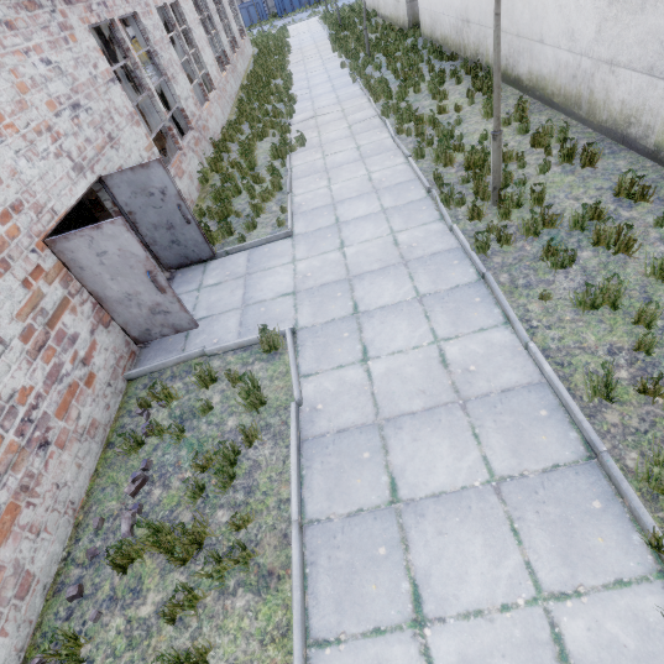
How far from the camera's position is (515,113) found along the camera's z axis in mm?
9559

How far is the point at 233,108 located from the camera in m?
19.0

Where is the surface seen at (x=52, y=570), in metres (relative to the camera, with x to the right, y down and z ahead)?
(-3.10, 2.65, 4.57)

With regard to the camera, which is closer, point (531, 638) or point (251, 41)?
point (531, 638)

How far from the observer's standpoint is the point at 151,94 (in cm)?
1061

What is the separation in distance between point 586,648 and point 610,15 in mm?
9614

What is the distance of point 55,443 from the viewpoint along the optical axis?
5008 mm

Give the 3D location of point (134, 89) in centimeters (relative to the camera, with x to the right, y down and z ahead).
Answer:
(-1531, -1888, 3098)

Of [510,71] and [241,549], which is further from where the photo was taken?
[510,71]

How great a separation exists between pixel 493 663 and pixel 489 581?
1.77ft

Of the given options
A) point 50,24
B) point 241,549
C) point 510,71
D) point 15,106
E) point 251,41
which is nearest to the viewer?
point 241,549

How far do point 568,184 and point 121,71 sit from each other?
37.8 metres

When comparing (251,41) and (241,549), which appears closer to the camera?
(241,549)

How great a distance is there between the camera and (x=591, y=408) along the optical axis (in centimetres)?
414

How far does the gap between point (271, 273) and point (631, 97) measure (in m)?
7.40

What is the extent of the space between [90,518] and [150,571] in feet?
4.08

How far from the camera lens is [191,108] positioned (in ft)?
43.5

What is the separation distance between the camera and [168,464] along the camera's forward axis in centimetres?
521

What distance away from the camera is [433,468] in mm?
4187

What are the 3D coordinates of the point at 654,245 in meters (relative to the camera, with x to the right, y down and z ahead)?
(4.63, -1.25, 5.49)

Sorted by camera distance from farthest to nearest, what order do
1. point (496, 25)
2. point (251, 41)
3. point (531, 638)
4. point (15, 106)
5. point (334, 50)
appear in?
1. point (251, 41)
2. point (334, 50)
3. point (15, 106)
4. point (496, 25)
5. point (531, 638)

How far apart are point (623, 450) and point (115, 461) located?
603 centimetres

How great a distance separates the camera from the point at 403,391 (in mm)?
4966
